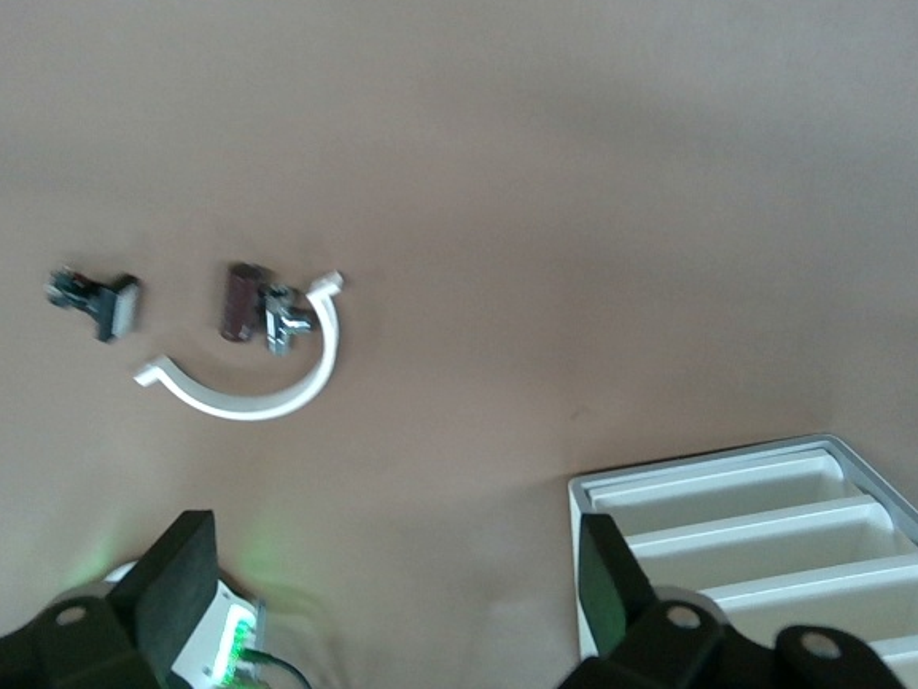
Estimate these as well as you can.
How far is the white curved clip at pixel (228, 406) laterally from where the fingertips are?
left 177 millimetres
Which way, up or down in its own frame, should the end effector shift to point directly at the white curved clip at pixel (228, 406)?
down
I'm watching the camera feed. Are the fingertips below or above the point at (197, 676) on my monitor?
above
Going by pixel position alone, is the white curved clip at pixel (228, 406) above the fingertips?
yes
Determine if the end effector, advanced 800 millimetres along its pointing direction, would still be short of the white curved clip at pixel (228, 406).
no
